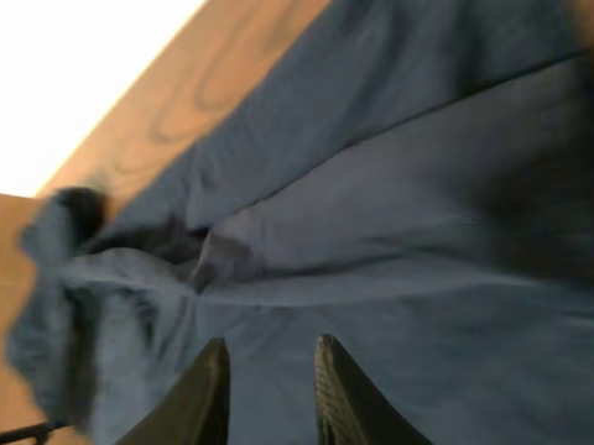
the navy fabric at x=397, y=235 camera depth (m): 0.18
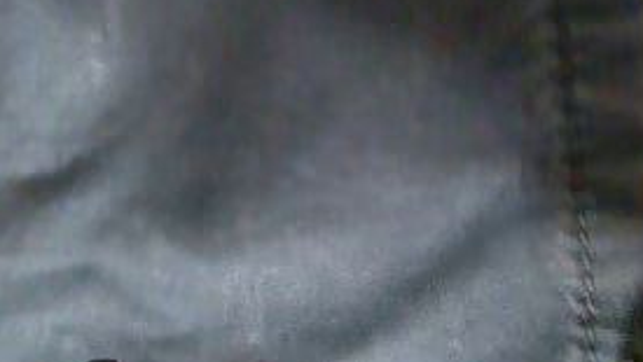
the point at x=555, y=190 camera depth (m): 0.10
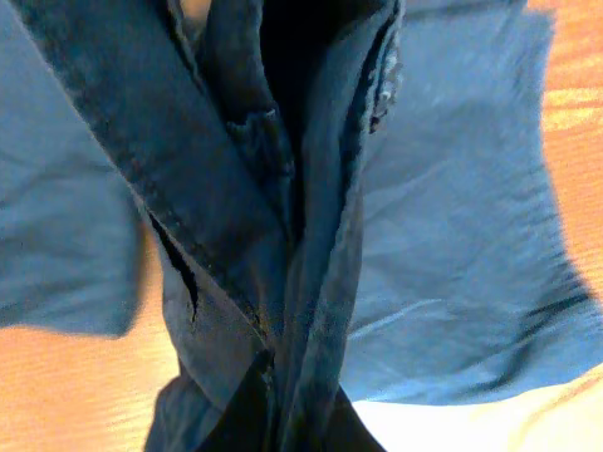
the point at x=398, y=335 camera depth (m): 0.29
